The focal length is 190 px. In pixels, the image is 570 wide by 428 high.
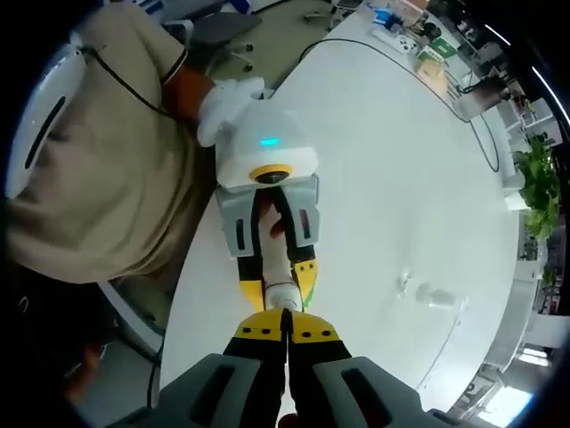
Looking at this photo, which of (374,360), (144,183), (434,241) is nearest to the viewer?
(144,183)

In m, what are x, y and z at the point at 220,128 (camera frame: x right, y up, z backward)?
(-0.044, 0.056, -0.100)

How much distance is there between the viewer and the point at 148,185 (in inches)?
7.53

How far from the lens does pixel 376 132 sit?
0.886ft

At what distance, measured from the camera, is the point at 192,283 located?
0.207 m

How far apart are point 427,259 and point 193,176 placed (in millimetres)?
406

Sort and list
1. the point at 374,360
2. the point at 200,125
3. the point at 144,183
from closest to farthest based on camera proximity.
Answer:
1. the point at 200,125
2. the point at 144,183
3. the point at 374,360

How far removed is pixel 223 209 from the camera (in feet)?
0.520

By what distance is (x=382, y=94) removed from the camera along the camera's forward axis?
0.933 feet

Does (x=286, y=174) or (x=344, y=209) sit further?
(x=344, y=209)

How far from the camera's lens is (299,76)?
0.256 meters

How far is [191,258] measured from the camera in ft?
0.690

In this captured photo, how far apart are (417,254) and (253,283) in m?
0.267

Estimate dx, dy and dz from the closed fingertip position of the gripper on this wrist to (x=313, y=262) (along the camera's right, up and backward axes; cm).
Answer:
(0.7, 1.7, -4.0)

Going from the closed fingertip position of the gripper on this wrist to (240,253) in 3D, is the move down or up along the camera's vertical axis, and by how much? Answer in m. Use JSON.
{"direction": "up", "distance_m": 0.026}

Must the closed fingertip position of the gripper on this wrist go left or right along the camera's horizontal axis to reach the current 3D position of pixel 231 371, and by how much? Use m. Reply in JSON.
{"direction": "left", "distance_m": 0.032}

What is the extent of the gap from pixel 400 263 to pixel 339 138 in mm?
213

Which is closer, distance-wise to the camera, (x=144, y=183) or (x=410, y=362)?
(x=144, y=183)

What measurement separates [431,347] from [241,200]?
47.6cm

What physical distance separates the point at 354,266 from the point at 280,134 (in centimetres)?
20.5

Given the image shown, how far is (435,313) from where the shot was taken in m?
0.267

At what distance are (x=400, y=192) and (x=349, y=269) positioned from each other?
0.150 m

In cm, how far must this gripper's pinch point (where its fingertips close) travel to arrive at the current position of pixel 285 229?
7.0

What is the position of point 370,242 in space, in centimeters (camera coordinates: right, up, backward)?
(11.0, -3.1, -25.1)

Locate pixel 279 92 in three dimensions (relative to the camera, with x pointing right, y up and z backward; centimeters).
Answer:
(-2.1, 20.0, -24.7)

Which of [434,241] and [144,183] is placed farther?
[434,241]

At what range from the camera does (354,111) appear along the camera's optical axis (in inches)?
10.48
